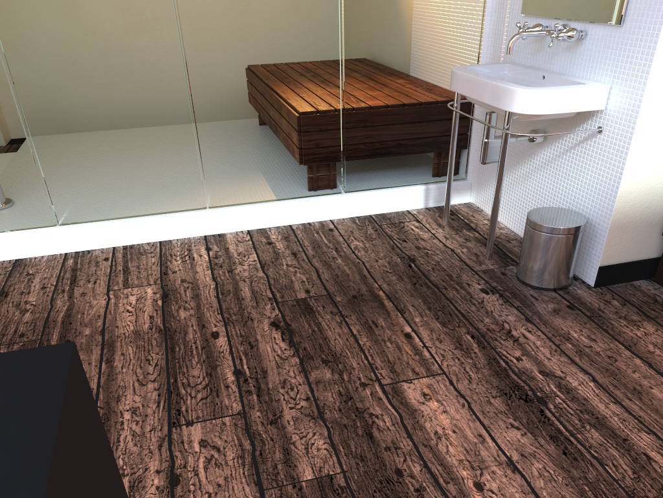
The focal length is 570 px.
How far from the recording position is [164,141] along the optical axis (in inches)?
101

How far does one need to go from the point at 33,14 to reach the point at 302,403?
5.94 ft

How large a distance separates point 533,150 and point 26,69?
2133 mm

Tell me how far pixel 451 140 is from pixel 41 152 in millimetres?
1777

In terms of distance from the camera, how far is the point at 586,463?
4.90 feet

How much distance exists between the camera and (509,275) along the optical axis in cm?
239

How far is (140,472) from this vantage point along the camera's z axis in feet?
4.93

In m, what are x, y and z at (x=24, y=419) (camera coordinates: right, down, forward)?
(-0.28, 0.14, 0.53)

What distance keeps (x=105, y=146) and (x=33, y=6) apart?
584mm

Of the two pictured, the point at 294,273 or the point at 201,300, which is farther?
the point at 294,273

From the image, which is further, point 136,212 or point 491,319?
point 136,212

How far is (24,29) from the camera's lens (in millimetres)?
2221

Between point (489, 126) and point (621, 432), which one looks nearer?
point (621, 432)

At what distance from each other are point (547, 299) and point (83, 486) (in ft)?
6.44

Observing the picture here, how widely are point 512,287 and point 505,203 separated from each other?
2.17 ft

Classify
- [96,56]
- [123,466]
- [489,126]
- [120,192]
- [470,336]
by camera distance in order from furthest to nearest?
[120,192] → [96,56] → [489,126] → [470,336] → [123,466]

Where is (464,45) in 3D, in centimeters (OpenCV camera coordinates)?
(63, -108, 272)

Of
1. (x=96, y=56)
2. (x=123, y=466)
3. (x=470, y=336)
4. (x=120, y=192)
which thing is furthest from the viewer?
(x=120, y=192)

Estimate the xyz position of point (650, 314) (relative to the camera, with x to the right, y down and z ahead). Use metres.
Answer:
(1.17, 0.15, 2.10)

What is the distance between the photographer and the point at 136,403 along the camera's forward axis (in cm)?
174

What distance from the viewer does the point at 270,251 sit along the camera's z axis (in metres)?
2.63

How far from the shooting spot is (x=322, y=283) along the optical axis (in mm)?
2362

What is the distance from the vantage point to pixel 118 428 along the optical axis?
5.40 feet
